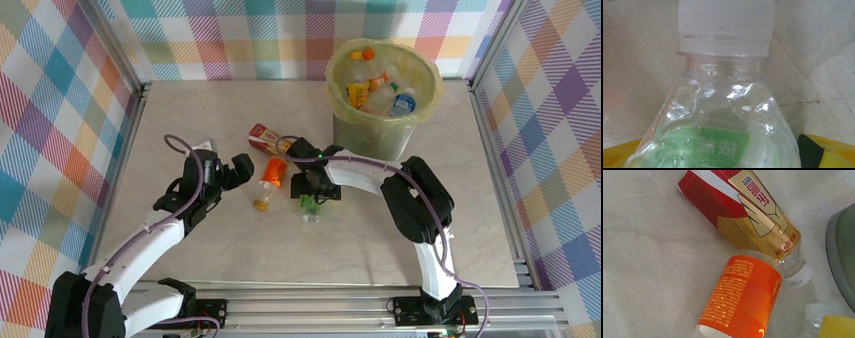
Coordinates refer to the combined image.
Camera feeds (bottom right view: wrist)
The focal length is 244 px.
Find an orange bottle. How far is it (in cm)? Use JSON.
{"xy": [738, 301], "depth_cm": 21.0}
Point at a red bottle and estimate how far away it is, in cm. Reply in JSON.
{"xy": [738, 199], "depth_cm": 24.4}
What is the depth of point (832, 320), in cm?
8.5
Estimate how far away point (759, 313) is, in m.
0.208
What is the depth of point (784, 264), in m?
0.261
